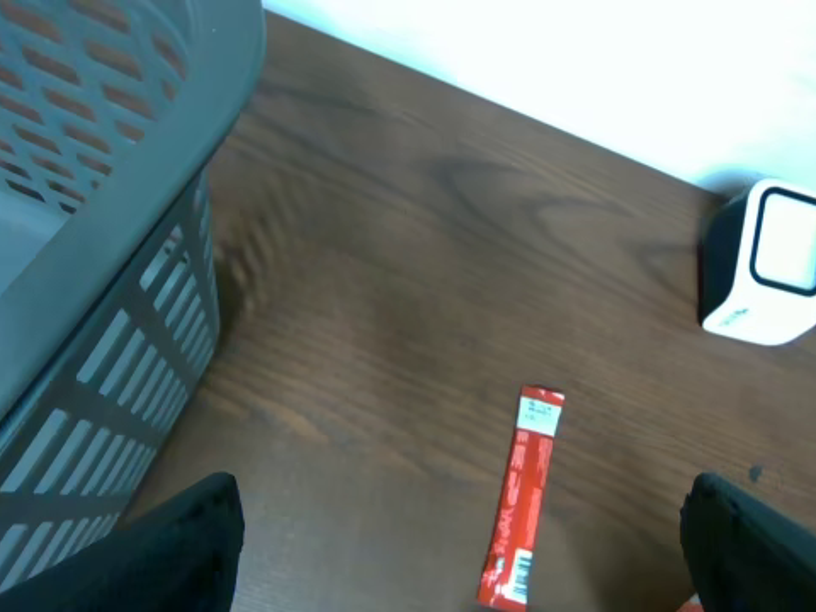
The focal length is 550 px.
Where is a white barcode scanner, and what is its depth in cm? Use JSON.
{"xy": [769, 240], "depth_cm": 45.4}
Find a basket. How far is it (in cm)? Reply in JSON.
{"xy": [80, 94], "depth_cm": 24.8}
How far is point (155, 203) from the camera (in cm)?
13.5
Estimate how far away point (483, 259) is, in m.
0.471
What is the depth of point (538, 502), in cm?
40.5
